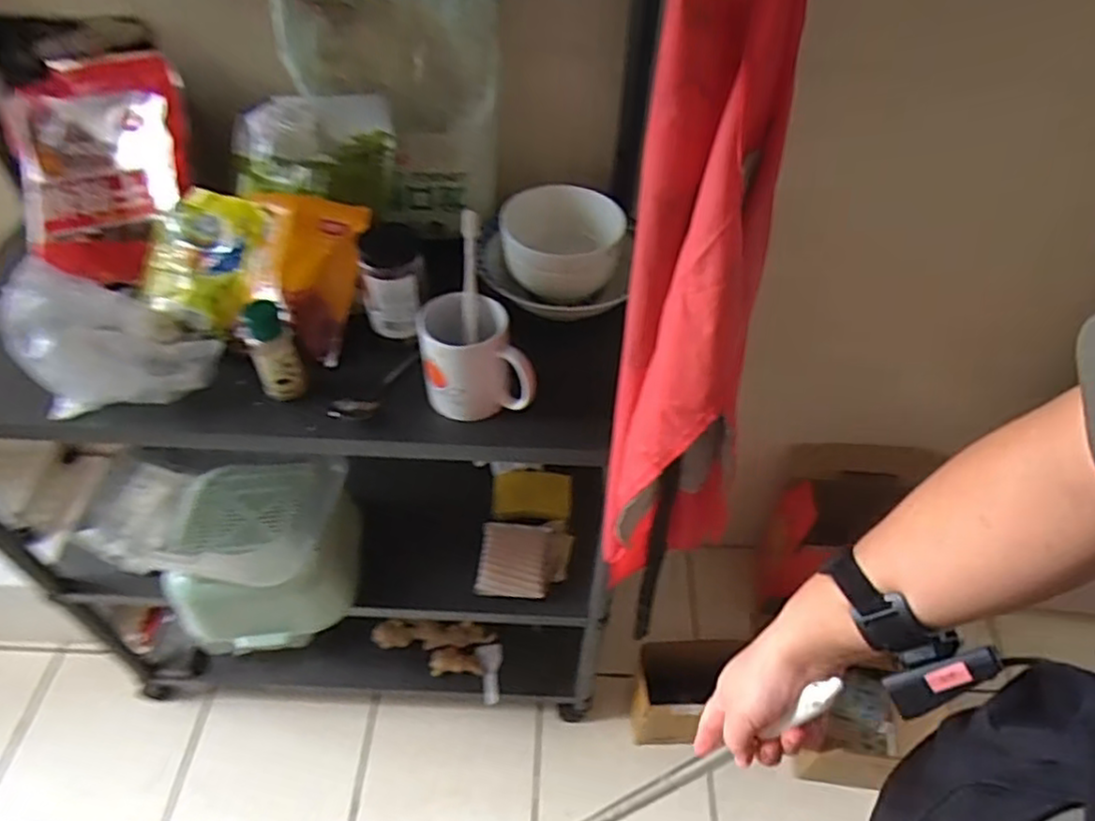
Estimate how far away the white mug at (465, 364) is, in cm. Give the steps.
Edges: (480, 293), (479, 422)
Real size ≈ 12.9 cm
Size in the image = √((480 - 479)² + (422 - 293)²) = 129 px
Focal length ≈ 700 px
Depth = focal length × real size / size in the image = 700 × 12.9 / 129 = 70.0 cm
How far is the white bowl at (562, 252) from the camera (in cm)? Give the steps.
Edges: (498, 233), (626, 233)
Real size ≈ 14.7 cm
Size in the image = 626 - 498 = 128 px
Depth = focal length × real size / size in the image = 700 × 14.7 / 128 = 80.4 cm
